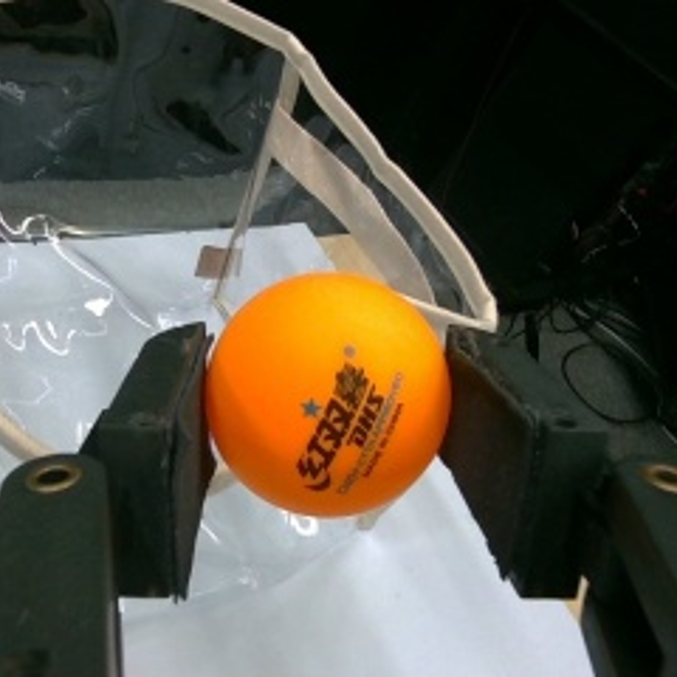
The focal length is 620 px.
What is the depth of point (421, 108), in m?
1.348
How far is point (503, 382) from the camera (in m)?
0.080
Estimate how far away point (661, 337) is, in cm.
162.1
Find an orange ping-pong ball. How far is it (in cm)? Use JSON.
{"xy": [328, 393], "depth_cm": 8.3}
